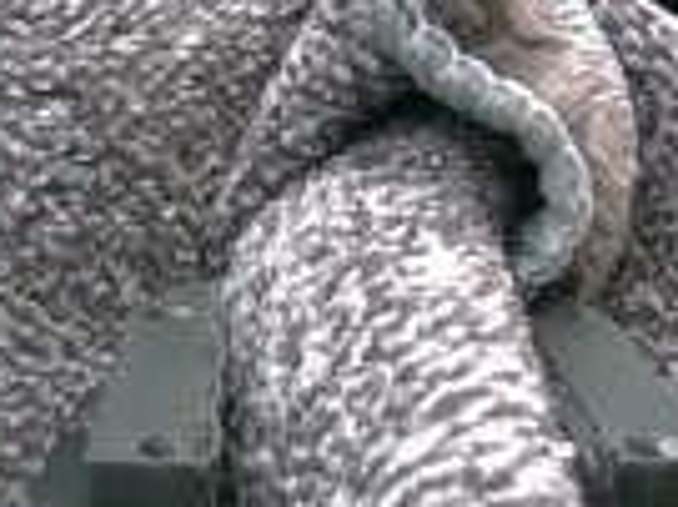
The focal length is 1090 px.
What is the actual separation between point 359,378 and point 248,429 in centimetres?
1.1

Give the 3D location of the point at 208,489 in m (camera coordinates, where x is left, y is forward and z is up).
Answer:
(0.009, 0.075, -0.017)

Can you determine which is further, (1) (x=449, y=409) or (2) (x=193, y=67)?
(2) (x=193, y=67)

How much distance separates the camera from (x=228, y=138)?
0.109 metres

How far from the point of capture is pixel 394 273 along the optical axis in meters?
0.086

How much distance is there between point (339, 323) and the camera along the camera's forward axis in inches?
3.34

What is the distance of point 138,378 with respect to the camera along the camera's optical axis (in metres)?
0.084

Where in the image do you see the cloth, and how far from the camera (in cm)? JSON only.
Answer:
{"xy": [414, 459], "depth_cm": 7.4}

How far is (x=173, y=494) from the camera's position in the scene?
73mm

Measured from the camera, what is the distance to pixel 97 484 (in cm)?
7.3

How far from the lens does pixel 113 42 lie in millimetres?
112

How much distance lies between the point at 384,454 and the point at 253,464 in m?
0.013

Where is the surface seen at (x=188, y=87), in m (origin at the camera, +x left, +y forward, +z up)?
(0.015, 0.110, 0.017)

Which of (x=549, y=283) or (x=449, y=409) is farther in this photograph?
(x=549, y=283)

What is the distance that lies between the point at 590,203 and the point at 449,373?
2.6 centimetres

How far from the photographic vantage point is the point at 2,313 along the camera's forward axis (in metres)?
0.106
